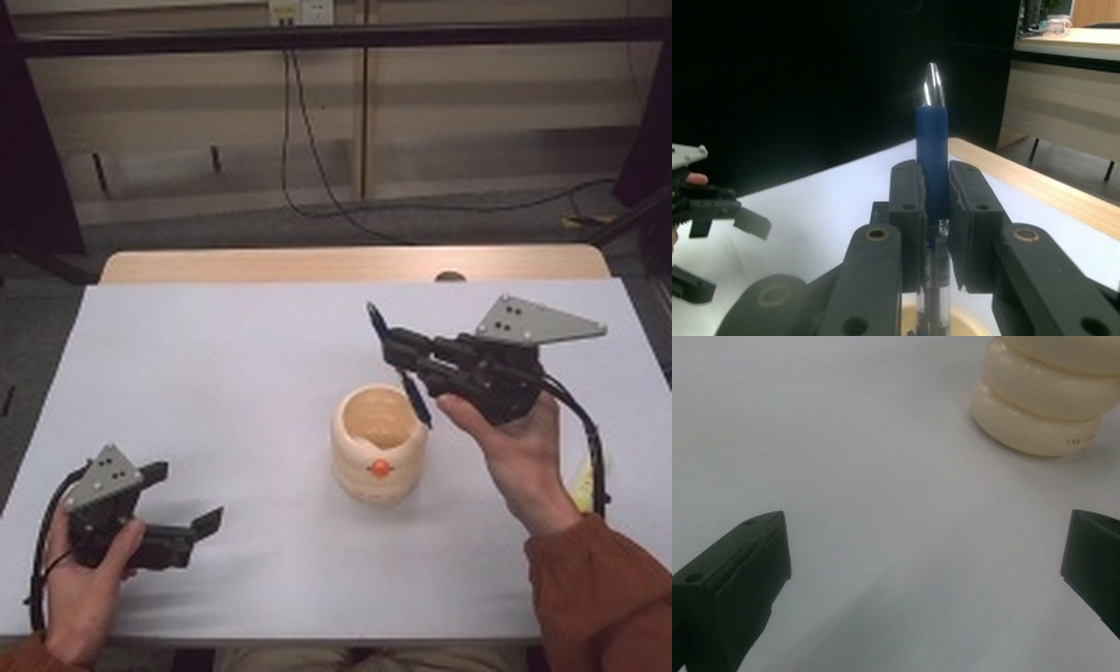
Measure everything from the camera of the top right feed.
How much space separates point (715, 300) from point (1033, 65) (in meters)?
1.55

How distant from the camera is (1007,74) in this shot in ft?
4.16

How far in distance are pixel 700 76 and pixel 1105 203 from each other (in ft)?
2.71

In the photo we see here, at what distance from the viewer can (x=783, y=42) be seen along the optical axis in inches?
29.09

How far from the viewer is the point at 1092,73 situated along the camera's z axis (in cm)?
124.9

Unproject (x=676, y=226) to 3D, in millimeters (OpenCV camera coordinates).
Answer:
(-220, 59, 311)

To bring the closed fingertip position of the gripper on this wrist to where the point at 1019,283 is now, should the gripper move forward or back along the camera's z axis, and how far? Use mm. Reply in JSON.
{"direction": "back", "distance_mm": 56}

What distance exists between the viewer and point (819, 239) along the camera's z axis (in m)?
0.40

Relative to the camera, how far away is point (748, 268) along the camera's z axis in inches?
14.31

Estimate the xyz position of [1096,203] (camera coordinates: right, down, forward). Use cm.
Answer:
(30.1, 5.4, 44.4)

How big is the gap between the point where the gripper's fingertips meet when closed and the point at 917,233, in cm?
4.0

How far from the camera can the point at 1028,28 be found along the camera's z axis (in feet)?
5.28

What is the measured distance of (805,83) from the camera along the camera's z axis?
2.606ft

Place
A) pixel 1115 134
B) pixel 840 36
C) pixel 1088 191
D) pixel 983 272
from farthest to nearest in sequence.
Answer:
pixel 1088 191 → pixel 1115 134 → pixel 840 36 → pixel 983 272

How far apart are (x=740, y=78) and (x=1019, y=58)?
0.94 metres

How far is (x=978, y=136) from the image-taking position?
4.412 feet

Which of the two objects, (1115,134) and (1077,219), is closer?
(1077,219)

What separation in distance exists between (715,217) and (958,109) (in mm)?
1031

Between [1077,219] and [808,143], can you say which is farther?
[808,143]

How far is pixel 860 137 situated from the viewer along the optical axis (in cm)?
92.3

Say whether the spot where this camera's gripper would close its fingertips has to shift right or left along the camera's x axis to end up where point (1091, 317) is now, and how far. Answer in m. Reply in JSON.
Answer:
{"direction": "right", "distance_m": 0.017}

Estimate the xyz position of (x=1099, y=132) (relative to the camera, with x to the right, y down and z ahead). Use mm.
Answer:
(896, -157, 1301)

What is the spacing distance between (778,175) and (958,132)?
743mm

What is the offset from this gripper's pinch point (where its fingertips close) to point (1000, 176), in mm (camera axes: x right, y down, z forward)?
(171, 10, 417)

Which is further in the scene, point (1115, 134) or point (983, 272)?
point (1115, 134)

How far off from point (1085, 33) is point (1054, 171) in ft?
2.47

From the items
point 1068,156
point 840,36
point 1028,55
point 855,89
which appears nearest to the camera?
point 840,36
